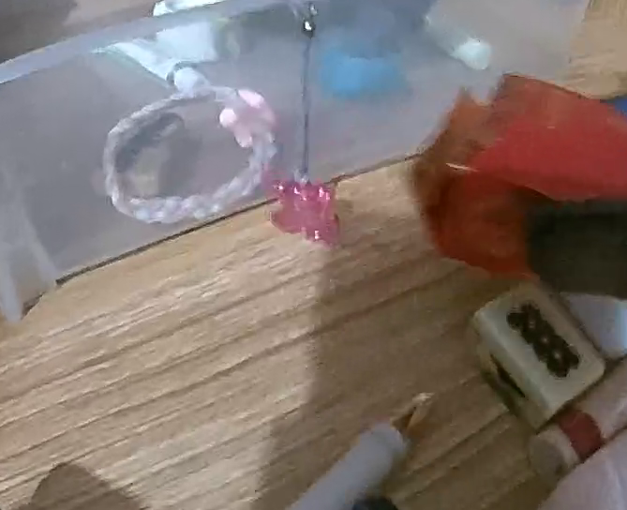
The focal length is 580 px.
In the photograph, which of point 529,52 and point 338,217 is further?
point 529,52

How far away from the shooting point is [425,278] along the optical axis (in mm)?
178

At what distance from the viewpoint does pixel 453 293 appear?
0.572 ft

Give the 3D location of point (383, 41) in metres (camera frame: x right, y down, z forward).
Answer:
(0.024, -0.066, 0.170)

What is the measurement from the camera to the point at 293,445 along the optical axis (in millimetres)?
134

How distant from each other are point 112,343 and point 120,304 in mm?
14

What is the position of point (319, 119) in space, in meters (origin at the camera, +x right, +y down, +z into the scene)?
(0.003, -0.043, 0.180)

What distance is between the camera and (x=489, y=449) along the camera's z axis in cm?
13.8

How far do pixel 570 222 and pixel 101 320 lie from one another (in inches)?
4.88

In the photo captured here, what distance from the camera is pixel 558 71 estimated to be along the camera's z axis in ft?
0.789

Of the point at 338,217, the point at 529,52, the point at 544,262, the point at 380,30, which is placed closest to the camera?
the point at 544,262

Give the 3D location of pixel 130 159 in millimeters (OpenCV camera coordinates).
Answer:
(-47, -26, 147)

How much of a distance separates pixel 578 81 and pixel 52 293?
0.297m

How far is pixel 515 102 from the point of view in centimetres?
13.1

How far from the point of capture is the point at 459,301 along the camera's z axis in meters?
0.172

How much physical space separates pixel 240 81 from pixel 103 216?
0.176 ft

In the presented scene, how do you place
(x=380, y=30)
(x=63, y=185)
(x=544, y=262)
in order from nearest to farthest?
(x=544, y=262) < (x=63, y=185) < (x=380, y=30)

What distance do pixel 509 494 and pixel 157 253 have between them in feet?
0.405

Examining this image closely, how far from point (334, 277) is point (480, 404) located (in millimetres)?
57

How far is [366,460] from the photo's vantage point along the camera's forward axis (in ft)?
0.412

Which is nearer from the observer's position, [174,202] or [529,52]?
[174,202]

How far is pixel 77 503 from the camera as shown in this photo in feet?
0.382

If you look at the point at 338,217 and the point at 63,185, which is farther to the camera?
the point at 338,217
